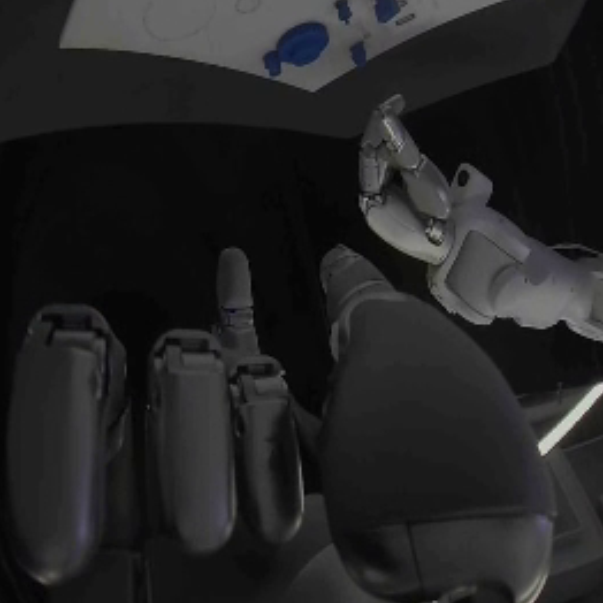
Please report the distance between the lens and point (81,79). Measure in millimetres.

228

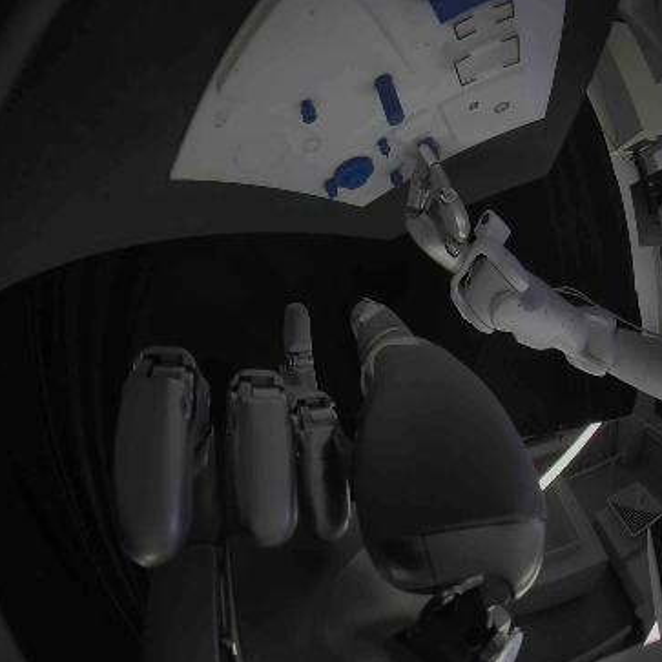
Please report the distance between the lens and point (332,139). Measure in millimetres.

264

